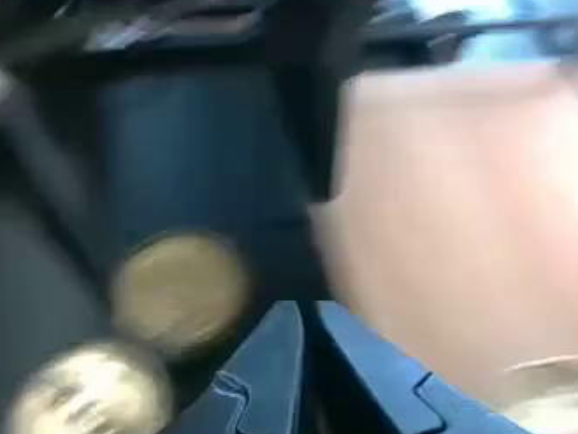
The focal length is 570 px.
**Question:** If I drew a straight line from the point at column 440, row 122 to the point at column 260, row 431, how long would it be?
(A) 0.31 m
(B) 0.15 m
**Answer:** A

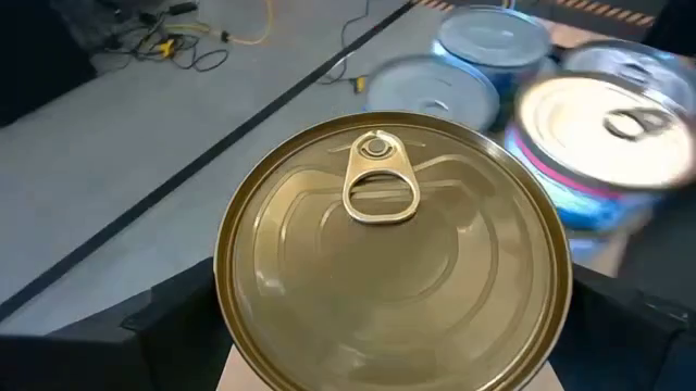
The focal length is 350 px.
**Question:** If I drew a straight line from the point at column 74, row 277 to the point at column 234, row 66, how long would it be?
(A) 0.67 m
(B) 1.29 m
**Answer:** B

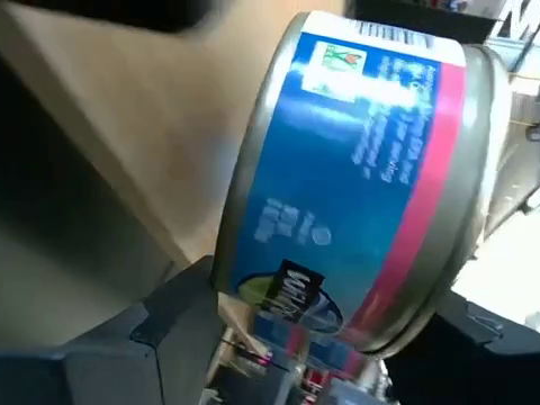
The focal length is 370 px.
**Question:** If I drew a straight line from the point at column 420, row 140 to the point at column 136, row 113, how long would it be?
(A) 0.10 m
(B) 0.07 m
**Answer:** B

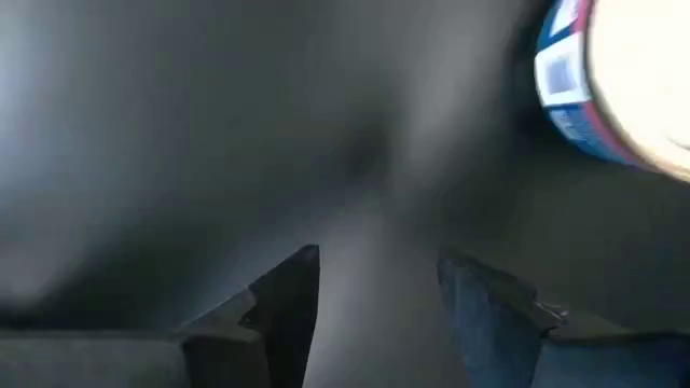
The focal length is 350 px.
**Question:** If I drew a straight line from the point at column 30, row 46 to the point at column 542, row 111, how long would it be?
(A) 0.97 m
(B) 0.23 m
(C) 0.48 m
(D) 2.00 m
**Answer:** B

